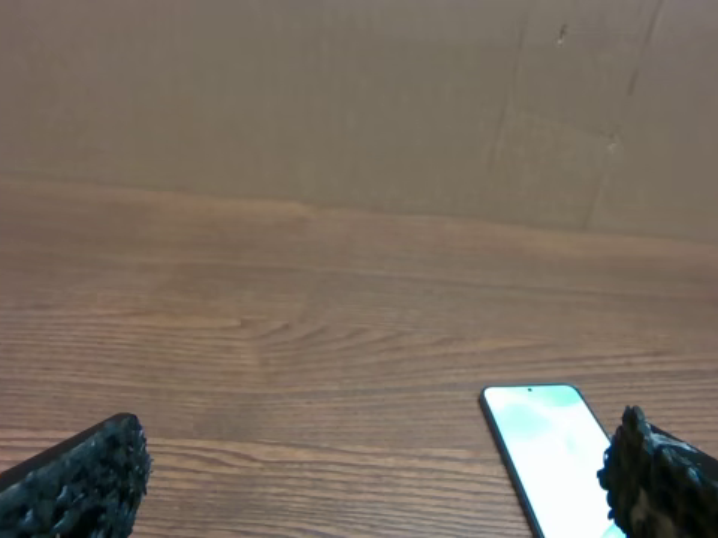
[INFO] the spot at pixel x=645, y=97 observed depth: 55.9 cm.
[INFO] farther one between the spot at pixel x=422, y=147 and the spot at pixel x=198, y=339: The spot at pixel x=422, y=147.
[INFO] the spot at pixel x=688, y=328 observed depth: 45.0 cm.
[INFO] the brown cardboard wall near x=356, y=105 distance from lens: 57.2 cm.
[INFO] the spot at pixel x=126, y=419 observed depth: 9.2 cm.
[INFO] the spot at pixel x=112, y=53 depth from viewpoint: 55.2 cm.
[INFO] direct distance the brown cardboard wall near x=356, y=105–the spot at pixel x=234, y=221: 19.7 cm.
[INFO] the spot at pixel x=234, y=221 depth from viewpoint: 56.2 cm.
